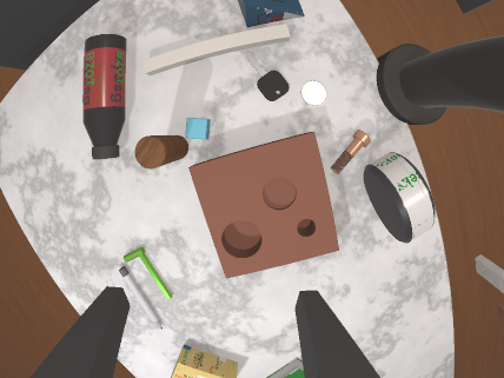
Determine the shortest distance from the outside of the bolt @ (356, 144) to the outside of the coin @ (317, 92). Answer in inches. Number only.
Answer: 2
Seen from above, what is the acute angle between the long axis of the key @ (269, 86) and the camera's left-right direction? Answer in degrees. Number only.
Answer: 54
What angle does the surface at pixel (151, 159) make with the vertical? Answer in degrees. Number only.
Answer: 89
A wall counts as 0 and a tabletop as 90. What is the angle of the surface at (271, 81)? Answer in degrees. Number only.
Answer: 90
